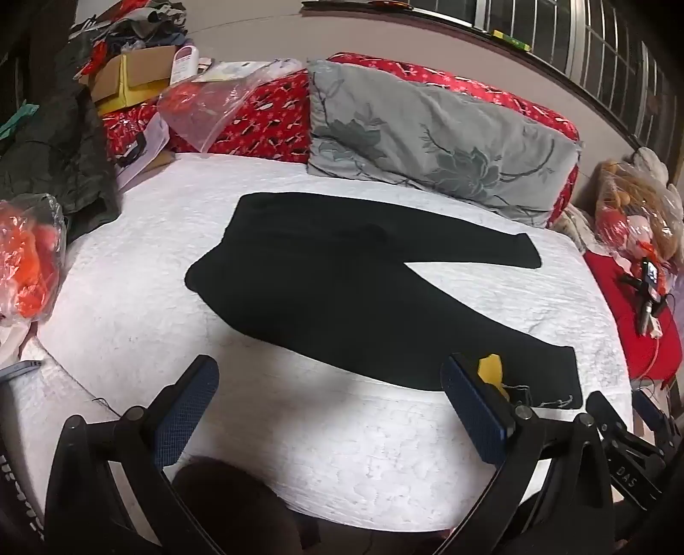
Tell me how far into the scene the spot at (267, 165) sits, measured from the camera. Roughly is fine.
58 centimetres
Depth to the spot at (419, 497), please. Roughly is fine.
17 centimetres
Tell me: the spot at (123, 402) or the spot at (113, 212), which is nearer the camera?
The spot at (123, 402)
